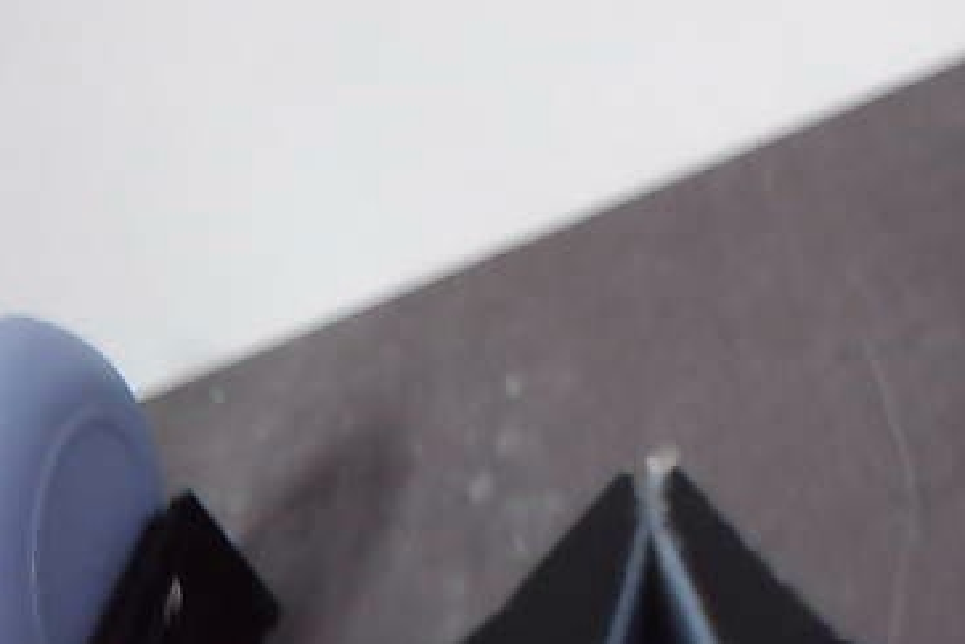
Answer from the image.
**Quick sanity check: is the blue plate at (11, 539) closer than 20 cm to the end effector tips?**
No.

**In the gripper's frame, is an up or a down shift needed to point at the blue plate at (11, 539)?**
Down.

